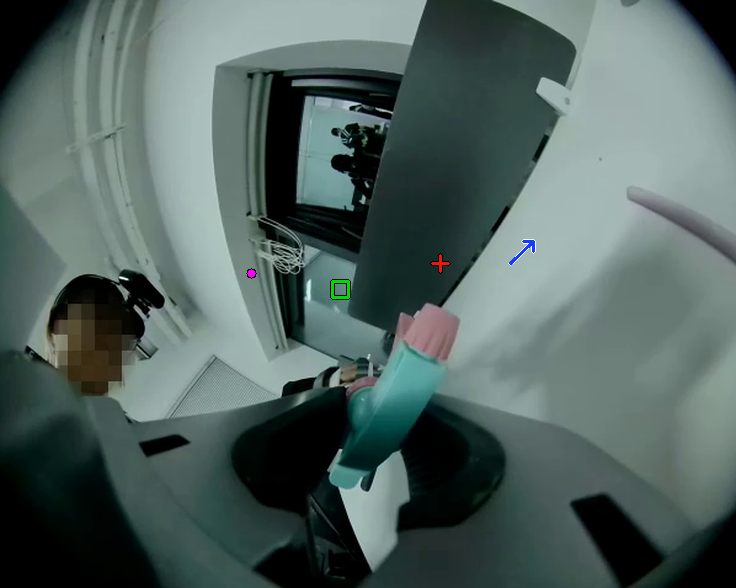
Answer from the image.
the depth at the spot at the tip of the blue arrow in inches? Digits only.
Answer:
7.6
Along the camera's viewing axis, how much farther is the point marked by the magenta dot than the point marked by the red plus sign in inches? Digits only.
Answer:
27.9
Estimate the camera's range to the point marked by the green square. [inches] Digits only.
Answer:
78.3
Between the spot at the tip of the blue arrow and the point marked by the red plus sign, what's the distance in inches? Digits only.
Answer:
7.8
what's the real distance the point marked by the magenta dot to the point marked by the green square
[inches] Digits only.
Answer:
39.7
